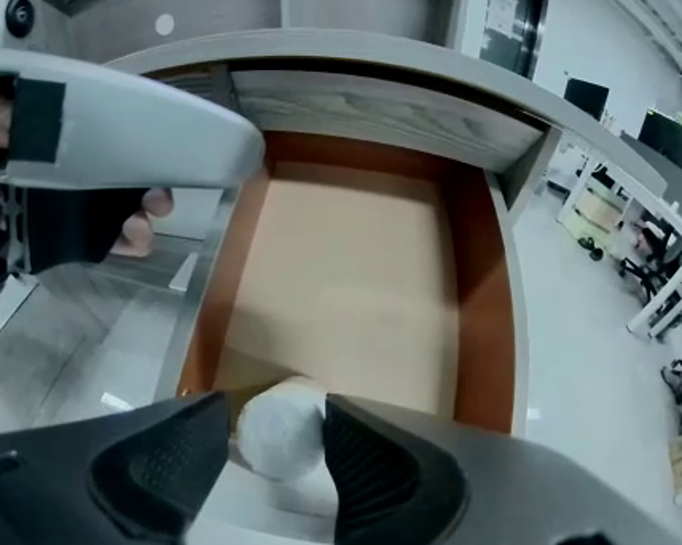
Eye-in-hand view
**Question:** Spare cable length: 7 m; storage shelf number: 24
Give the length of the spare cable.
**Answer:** The spare cable is 7 m long.

**Question:** In this image, is the surface at x=338, y=421 over 120 millimeters away from the camera?
**Answer:** no

**Question:** Quick one: depth of the open drawer at pixel x=485, y=295? Answer in a sentence.
**Answer:** As far as I can tell, the open drawer at pixel x=485, y=295 is 163 millimeters from the camera.

**Question:** Give an estimate of the distance between the surface at x=407, y=182 and the open drawer at pixel x=485, y=295. Answer in a sentence.
**Answer:** The distance separating the surface at x=407, y=182 and the open drawer at pixel x=485, y=295 is roughly 130 millimeters.

**Question:** Measure the straight-line distance from the surface at x=338, y=421 to the surface at x=125, y=274. Answer in a sentence.
**Answer:** From the surface at x=338, y=421 to the surface at x=125, y=274 it is 707 millimeters.

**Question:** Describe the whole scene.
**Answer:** A gripper with black finger pads holds a whitish, rounded object at the front of an open, otherwise empty drawer. A hand grips another grey and black device on the left. A pale floor, desks and dark monitors can be seen in the room on the right.

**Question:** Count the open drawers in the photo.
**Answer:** There is one open drawer.

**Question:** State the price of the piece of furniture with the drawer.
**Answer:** I can't tell its price from the photo.

